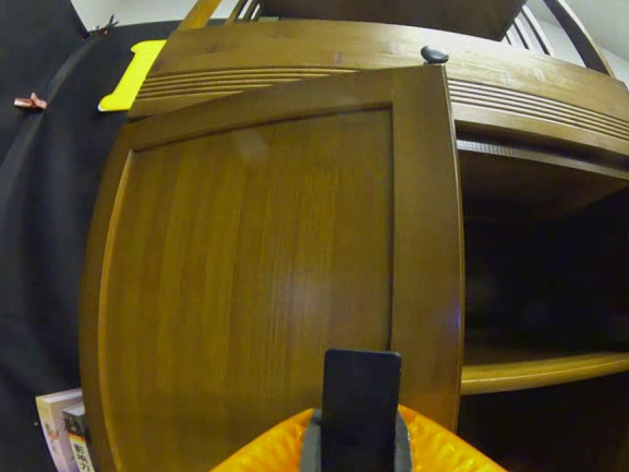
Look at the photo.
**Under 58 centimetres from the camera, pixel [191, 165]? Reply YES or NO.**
YES

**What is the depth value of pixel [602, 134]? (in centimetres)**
Maybe 25.6 centimetres.

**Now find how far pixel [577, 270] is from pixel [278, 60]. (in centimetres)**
Straight line: 49.6 centimetres.

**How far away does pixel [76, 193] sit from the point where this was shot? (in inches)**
That's 28.1 inches.

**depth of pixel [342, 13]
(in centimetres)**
The depth is 65.6 centimetres.

